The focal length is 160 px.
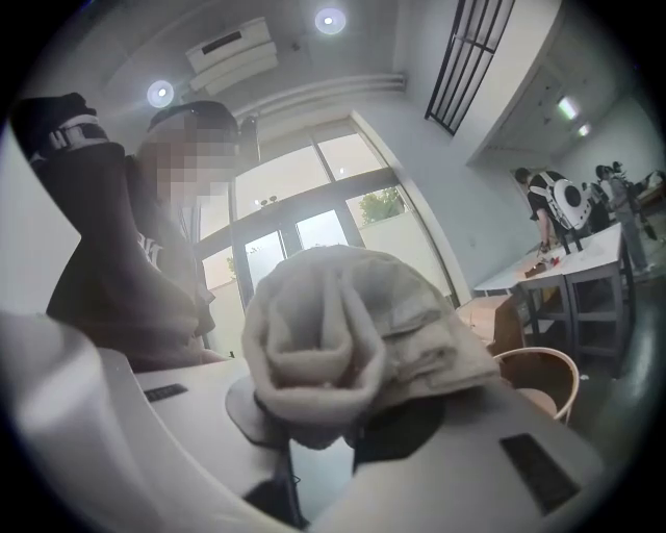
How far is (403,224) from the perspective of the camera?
80.64 inches

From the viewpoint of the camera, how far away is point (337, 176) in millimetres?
2284

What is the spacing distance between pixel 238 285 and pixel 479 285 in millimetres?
3028

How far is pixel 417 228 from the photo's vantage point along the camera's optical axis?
202.0 centimetres

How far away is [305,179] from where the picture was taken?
2310 millimetres

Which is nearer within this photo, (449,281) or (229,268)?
(449,281)

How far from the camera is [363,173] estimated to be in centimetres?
217.4

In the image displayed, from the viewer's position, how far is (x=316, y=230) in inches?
82.66

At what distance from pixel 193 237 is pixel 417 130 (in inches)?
170.70

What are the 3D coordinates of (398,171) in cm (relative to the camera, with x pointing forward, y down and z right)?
(201.6, -141.4, 91.2)

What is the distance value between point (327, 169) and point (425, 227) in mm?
1746

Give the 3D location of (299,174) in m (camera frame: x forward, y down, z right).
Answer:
(2.348, -1.540, -0.609)

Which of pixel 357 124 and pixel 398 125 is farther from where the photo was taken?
pixel 357 124

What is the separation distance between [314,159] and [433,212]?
6.859 ft

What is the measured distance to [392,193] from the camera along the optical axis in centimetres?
217.5

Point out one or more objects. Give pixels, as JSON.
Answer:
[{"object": "bunched cloth", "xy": [343, 334]}]

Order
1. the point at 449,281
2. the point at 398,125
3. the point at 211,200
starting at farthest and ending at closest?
the point at 211,200
the point at 398,125
the point at 449,281

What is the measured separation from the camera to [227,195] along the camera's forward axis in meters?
2.402
